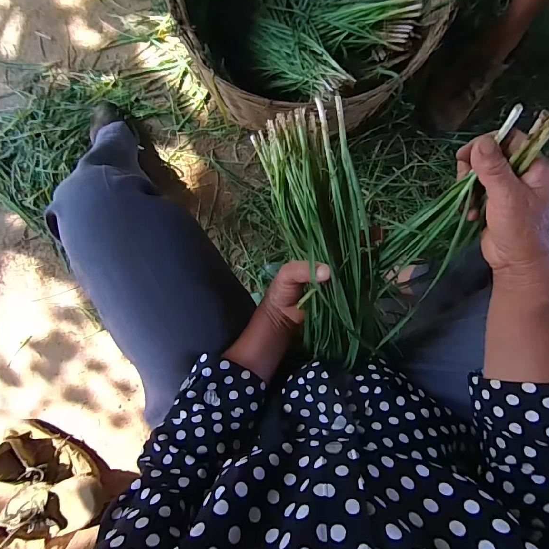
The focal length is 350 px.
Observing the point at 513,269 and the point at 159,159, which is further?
the point at 159,159

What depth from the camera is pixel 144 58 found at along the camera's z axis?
77.7 centimetres

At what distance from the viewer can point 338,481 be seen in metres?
0.248

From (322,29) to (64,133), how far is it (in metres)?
0.584

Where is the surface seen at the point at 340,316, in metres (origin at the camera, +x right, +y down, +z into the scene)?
(0.075, 0.048, 0.398)

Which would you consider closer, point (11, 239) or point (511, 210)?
point (511, 210)

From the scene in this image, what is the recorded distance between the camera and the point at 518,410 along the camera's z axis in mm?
319

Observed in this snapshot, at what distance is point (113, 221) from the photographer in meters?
0.355

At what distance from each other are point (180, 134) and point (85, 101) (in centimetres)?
21.6

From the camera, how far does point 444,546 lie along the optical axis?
0.762ft

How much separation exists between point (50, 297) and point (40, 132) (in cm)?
37.1

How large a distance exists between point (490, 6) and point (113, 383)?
1.183 metres

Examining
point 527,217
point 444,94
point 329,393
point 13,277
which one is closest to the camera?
point 527,217

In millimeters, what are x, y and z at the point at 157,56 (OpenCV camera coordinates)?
(-264, -494, 776)

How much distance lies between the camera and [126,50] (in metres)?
0.775

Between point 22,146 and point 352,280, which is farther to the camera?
point 22,146

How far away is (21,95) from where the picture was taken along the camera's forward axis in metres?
0.770

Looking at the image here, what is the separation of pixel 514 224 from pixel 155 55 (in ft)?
2.678

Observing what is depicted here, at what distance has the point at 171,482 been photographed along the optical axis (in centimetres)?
32.1

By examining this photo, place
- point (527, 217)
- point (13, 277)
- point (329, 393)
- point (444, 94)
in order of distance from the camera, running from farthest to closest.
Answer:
1. point (13, 277)
2. point (444, 94)
3. point (329, 393)
4. point (527, 217)

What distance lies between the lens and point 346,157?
0.353m

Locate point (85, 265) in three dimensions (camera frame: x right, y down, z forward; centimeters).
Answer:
(-19.4, -1.0, 35.8)

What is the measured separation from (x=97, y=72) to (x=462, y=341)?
895mm
